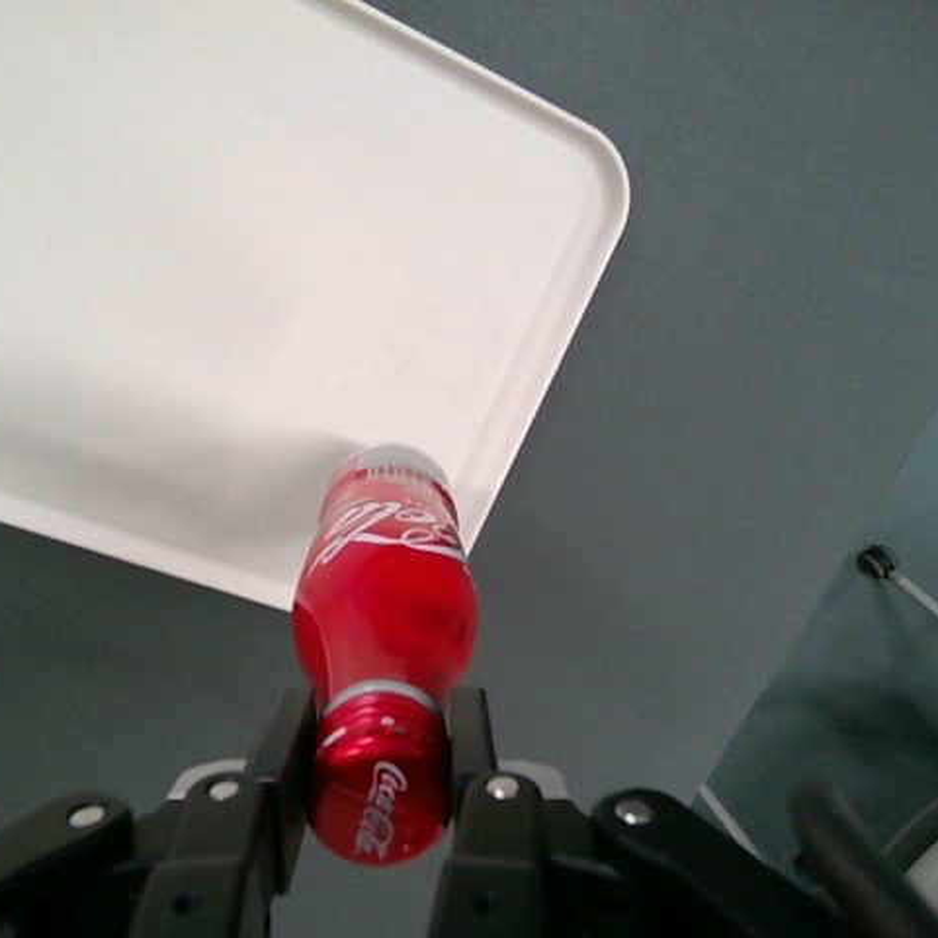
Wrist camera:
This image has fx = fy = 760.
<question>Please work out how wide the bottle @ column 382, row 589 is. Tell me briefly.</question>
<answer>Looks like 3.9 cm.</answer>
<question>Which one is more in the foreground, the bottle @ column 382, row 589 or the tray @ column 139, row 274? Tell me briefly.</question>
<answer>The bottle is closer to the camera.</answer>
